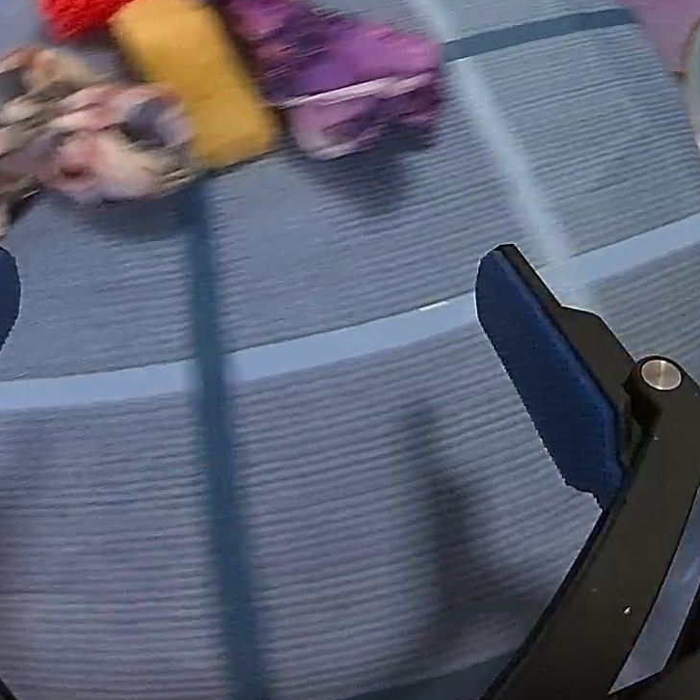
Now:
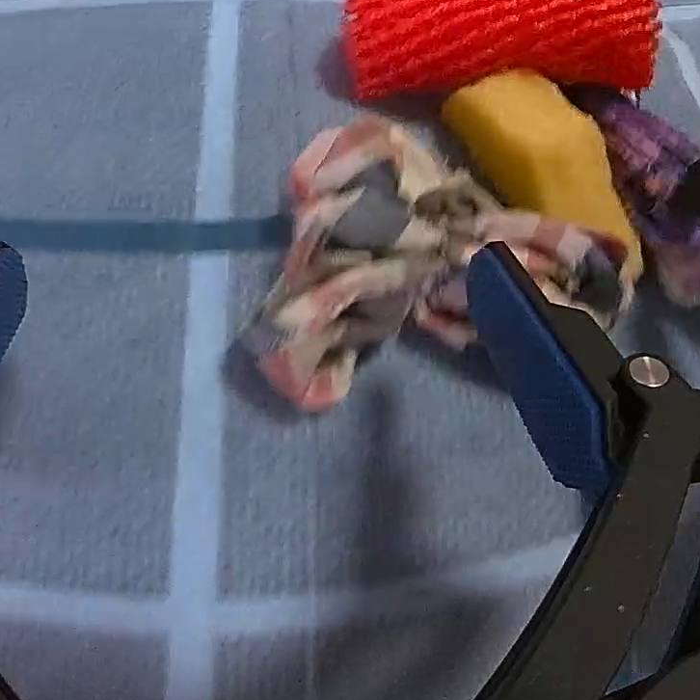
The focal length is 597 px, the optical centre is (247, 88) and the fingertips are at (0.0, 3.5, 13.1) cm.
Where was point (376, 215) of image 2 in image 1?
out of view
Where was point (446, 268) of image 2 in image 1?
[51, 135]
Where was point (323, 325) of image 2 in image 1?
out of view
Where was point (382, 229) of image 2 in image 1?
out of view
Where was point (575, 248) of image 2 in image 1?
[128, 104]
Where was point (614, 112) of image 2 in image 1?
[242, 3]
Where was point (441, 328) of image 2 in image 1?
[61, 182]
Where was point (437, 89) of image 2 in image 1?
[104, 19]
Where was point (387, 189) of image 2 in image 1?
[7, 86]
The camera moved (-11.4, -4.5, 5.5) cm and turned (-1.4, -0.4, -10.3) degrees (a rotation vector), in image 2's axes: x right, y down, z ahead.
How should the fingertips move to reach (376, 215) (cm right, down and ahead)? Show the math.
Same point in image 1: out of view, so can't triangulate
Depth ≈ 13.4 cm
Right of the camera ≈ 3.0 cm
Down from the camera ≈ 3.0 cm
Offset = (right, down, depth) − fingertips = (3.0, 3.0, 13.4) − (0.0, 3.5, 13.1) = (3.0, -0.5, 0.3) cm
Between the fingers? maybe
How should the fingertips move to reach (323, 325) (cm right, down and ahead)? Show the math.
Same point in image 1: out of view, so can't triangulate
Depth ≈ 12.4 cm
Right of the camera ≈ 1.7 cm
Down from the camera ≈ 5.2 cm
Offset = (right, down, depth) − fingertips = (1.7, 5.2, 12.4) − (0.0, 3.5, 13.1) = (1.7, 1.7, -0.7) cm
Between the fingers? maybe
